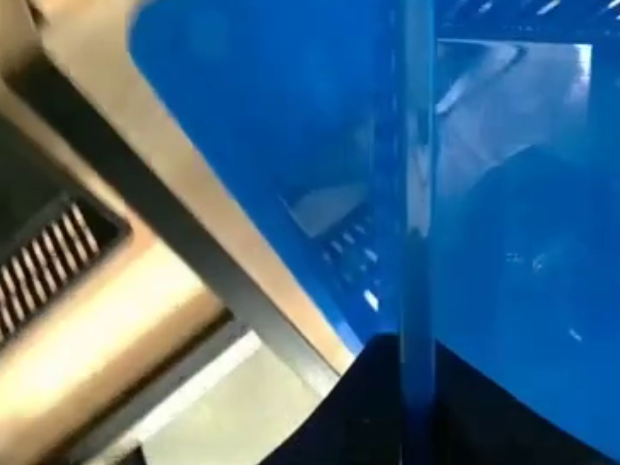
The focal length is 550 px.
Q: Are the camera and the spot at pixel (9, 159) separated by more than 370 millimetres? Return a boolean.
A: False
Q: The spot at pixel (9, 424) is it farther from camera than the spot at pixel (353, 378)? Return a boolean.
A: True
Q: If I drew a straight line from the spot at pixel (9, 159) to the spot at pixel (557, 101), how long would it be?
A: 255 millimetres.
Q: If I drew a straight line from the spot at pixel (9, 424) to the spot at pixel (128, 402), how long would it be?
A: 70 millimetres.
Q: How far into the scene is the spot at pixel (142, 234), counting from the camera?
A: 338 millimetres.
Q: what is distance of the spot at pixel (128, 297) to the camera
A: 351 millimetres.
